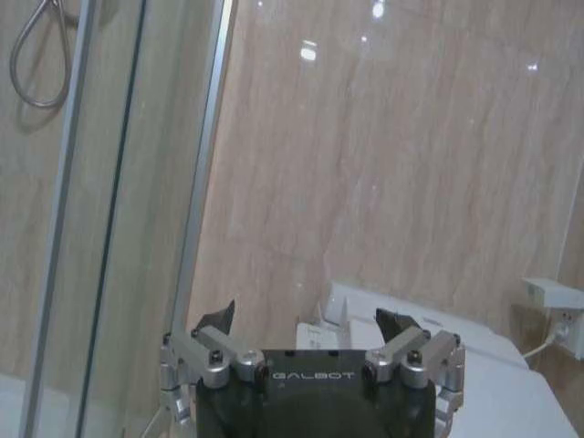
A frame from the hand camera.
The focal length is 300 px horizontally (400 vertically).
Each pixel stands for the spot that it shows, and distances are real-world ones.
The segment joining point (31, 381) and point (223, 276) has a length of 48 cm.
The segment joining point (478, 230) and point (542, 361) has a length of 35 cm.
The segment joining point (145, 218) and point (321, 62) has a length of 57 cm.
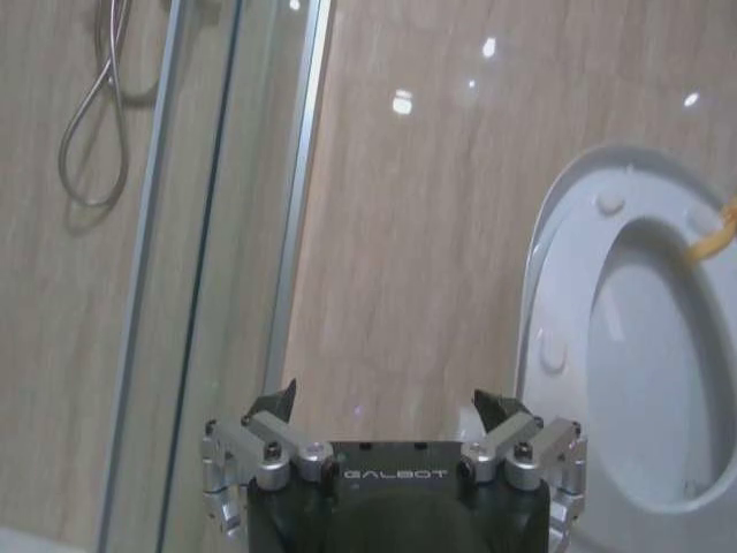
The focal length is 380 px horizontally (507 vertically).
The segment joining point (31, 96) and point (372, 72) has a length of 82 cm.
The segment joining point (363, 93) and point (473, 331) has a length of 48 cm.
The segment joining point (242, 228) and point (637, 460) has a length of 65 cm.
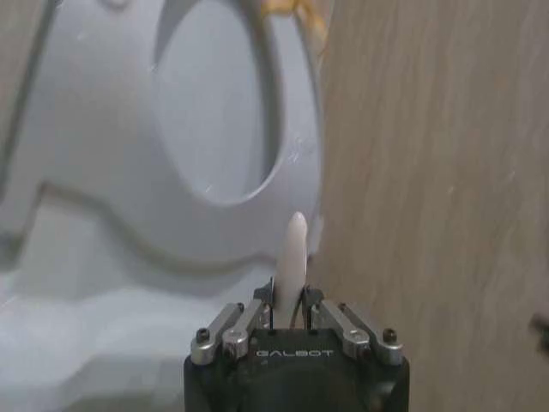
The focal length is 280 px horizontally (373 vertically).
The segment joining point (178, 294) and point (428, 148) has a length of 60 cm.
The segment joining point (38, 348) and point (457, 305) has a length of 64 cm.
The segment joining point (534, 136) and point (249, 223) has a length of 55 cm.
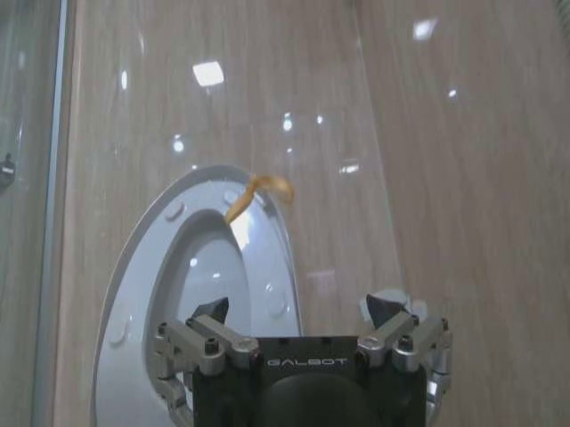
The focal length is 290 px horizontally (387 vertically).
The segment joining point (158, 300) and point (552, 340) has a length of 62 cm.
The segment joining point (490, 143) and point (175, 50) has a length of 104 cm.
The segment joining point (401, 204) and point (541, 375) has a length of 47 cm.
